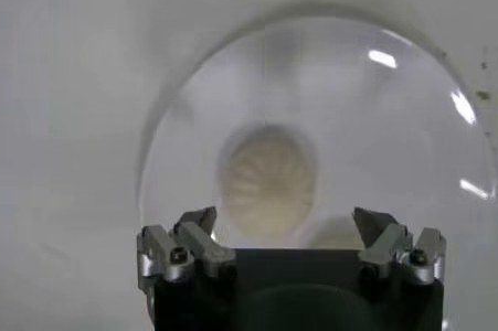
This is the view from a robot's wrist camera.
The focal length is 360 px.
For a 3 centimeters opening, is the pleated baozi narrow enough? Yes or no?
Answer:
No
